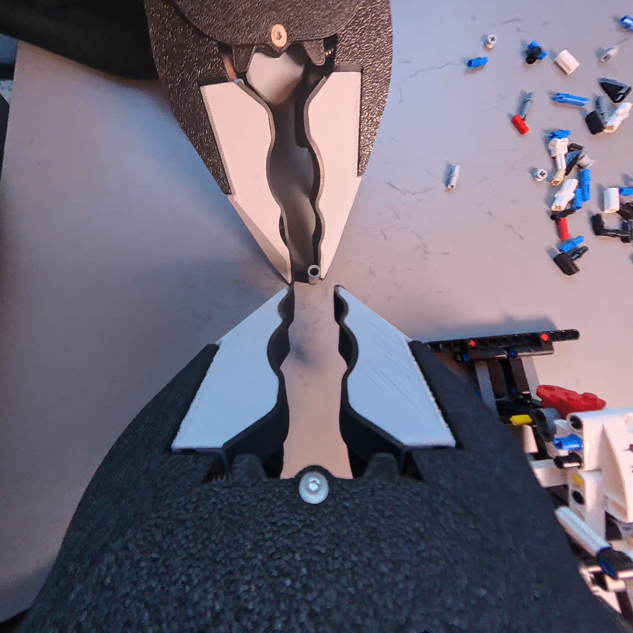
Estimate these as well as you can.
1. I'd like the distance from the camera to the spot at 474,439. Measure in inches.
Approximately 2.5 in.
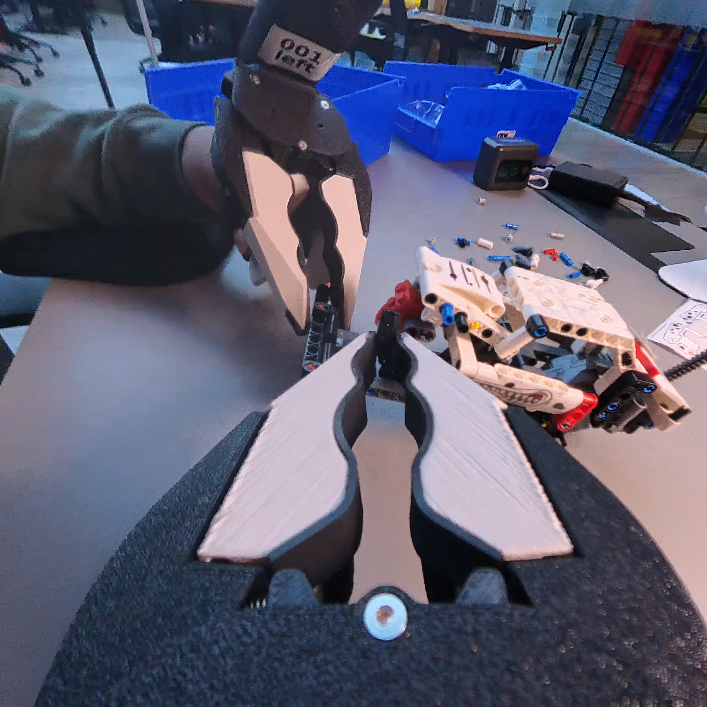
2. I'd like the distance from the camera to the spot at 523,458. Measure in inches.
Approximately 3.0 in.
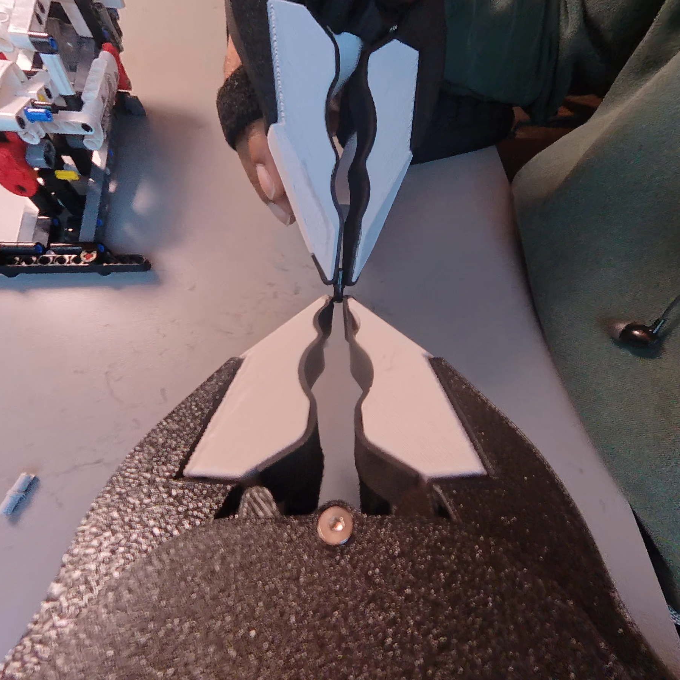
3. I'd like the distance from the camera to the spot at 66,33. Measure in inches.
Approximately 7.4 in.
